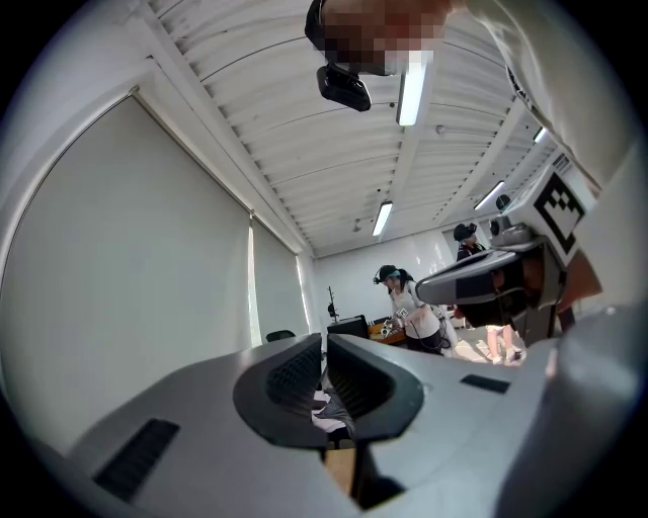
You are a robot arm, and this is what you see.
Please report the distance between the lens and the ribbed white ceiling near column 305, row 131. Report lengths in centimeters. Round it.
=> 138cm.
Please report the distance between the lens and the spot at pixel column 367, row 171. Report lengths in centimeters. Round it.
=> 213cm.
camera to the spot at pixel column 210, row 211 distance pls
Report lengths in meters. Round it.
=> 1.18m.
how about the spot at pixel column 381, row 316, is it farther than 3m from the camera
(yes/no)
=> Yes.
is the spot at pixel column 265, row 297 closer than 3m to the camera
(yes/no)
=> Yes.
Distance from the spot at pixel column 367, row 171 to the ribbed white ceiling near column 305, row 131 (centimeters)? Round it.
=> 115cm.
